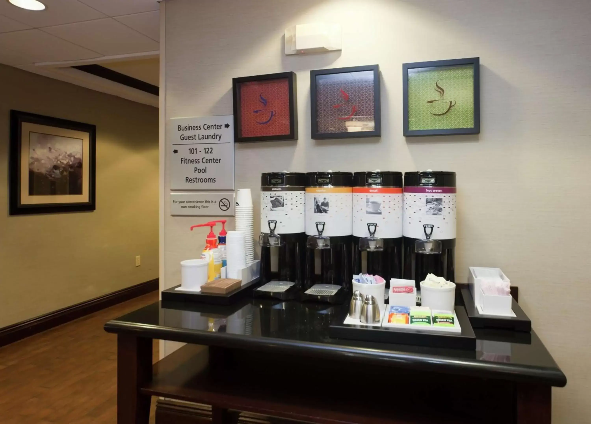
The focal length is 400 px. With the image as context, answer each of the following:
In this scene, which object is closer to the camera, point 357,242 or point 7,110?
point 357,242

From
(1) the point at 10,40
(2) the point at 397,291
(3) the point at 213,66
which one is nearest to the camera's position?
(2) the point at 397,291

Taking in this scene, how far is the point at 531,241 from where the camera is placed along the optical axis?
1.52 metres

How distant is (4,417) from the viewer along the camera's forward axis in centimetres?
216

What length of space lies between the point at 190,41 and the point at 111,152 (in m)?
2.59

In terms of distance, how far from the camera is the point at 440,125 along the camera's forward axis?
61.7 inches

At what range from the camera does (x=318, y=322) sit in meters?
1.20

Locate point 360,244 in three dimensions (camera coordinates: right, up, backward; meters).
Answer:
(0.22, -0.11, -1.38)

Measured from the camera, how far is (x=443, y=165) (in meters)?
1.59

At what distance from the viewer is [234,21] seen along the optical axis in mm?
1870

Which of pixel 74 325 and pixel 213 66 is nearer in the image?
pixel 213 66

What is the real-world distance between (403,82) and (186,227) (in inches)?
47.0

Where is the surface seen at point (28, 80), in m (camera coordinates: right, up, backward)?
(-2.17, 1.07, -3.28)

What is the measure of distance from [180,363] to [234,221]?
69 centimetres

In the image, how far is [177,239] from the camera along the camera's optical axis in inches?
78.1

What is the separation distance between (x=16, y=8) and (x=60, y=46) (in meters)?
0.57

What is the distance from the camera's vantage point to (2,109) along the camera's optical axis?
3.10m

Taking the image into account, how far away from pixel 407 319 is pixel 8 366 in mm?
2936

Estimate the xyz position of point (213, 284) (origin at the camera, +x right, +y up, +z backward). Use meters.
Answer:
(-0.29, -0.26, -1.43)

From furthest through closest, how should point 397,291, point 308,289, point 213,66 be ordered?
point 213,66 → point 308,289 → point 397,291

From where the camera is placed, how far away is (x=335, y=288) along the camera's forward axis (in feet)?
4.80

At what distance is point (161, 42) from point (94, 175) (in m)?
2.37

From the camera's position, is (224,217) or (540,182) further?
(224,217)
